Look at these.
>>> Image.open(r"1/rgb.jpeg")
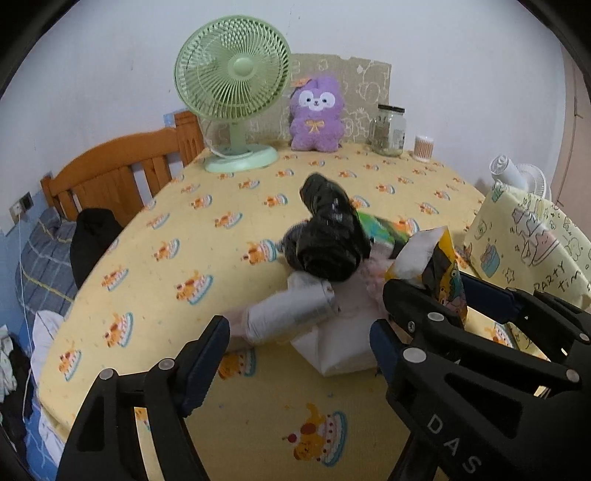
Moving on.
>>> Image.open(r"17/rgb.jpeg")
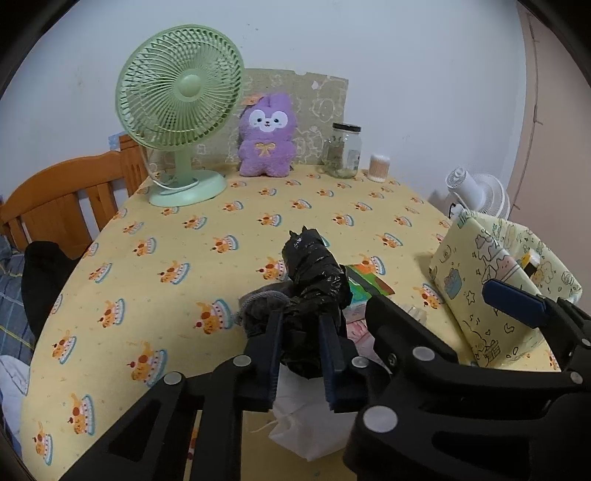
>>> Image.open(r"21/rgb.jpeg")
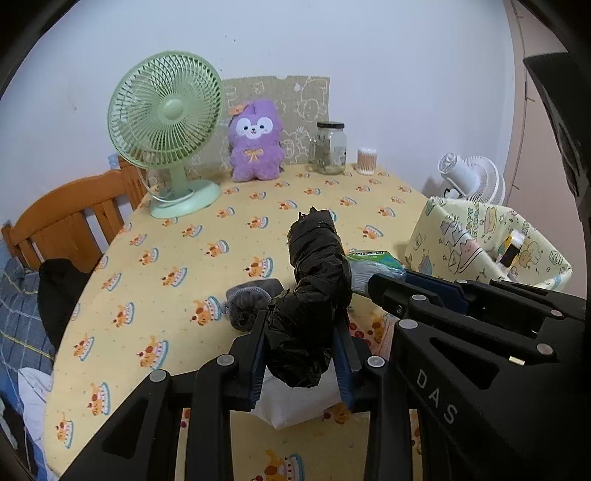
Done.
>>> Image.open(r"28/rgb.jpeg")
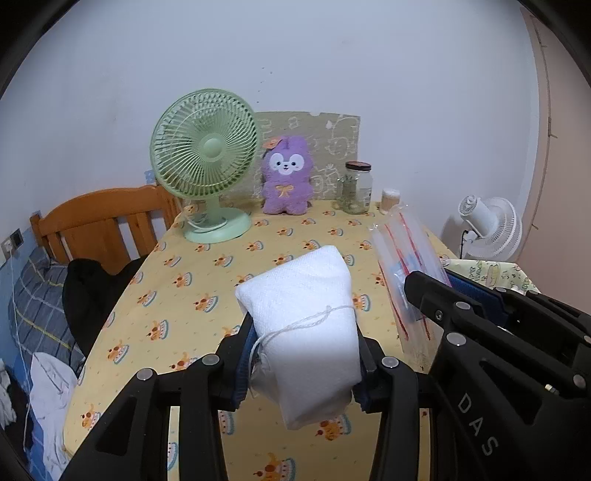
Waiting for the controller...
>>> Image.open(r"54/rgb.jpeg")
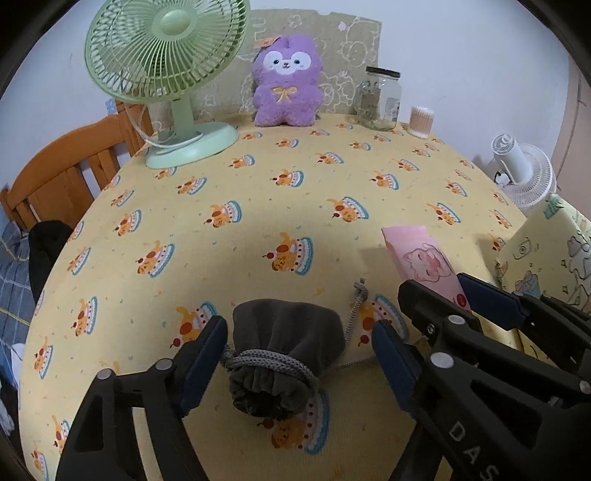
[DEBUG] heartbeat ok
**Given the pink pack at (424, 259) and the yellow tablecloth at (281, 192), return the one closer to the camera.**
Pretty sure it's the pink pack.

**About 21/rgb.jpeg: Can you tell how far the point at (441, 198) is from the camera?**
Around 22 centimeters.

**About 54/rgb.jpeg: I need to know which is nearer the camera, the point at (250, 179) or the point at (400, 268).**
That would be the point at (400, 268).

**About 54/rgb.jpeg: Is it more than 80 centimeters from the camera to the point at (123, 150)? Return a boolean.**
False

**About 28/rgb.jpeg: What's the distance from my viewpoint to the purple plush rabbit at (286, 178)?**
That's 56 centimeters.

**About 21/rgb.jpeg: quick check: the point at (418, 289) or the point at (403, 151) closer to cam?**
The point at (418, 289) is nearer.

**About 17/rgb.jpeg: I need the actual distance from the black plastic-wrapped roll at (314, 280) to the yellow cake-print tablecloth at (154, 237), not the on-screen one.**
It's about 27 centimeters.

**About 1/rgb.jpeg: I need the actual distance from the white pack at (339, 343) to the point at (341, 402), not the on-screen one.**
Around 4 centimeters.

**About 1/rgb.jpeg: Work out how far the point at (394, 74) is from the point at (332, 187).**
It's about 62 centimeters.

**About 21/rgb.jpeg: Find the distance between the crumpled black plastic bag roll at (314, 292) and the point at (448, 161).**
Best guess: 79 centimeters.

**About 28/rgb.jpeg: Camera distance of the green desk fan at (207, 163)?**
Roughly 35 centimeters from the viewpoint.

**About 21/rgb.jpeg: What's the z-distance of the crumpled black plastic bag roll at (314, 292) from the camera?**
The crumpled black plastic bag roll at (314, 292) sits about 11 centimeters away.

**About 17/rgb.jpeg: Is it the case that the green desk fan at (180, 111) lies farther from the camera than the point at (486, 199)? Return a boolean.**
False

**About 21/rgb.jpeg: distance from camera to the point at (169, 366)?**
That's 17 centimeters.

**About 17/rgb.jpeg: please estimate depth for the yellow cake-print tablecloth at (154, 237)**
The camera is 28 centimeters from the yellow cake-print tablecloth at (154, 237).

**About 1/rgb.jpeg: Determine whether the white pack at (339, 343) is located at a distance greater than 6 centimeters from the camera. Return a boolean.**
True

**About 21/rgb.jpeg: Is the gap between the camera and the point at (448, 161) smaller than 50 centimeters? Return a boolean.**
False

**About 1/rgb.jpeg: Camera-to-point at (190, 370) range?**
7 centimeters or so.

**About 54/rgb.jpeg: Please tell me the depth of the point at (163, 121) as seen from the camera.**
I'd say 41 centimeters.

